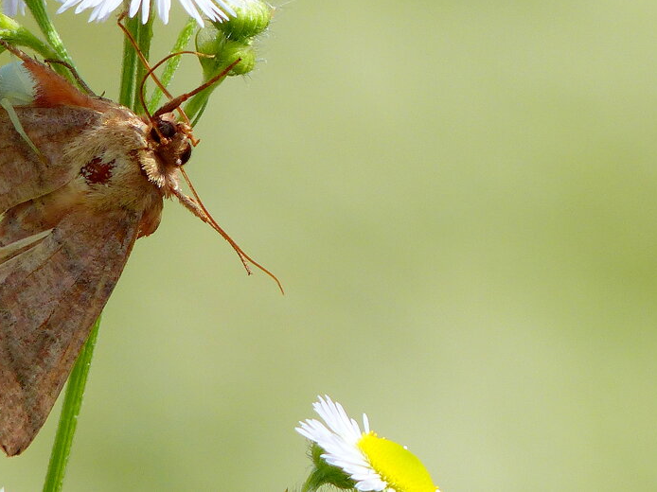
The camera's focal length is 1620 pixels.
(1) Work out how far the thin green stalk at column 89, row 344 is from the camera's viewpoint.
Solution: From the lens, the thin green stalk at column 89, row 344 is about 11.5 cm away.
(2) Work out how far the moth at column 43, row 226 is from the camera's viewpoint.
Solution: From the lens, the moth at column 43, row 226 is about 11.7 cm away.
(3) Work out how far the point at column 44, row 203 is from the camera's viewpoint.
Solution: From the lens, the point at column 44, row 203 is about 11.7 cm away.
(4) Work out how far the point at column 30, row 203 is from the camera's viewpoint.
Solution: From the lens, the point at column 30, row 203 is about 11.8 cm away.
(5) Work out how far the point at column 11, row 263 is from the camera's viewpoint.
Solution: From the lens, the point at column 11, row 263 is about 11.4 cm away.
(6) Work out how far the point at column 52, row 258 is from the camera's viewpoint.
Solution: From the lens, the point at column 52, row 258 is about 11.5 cm away.
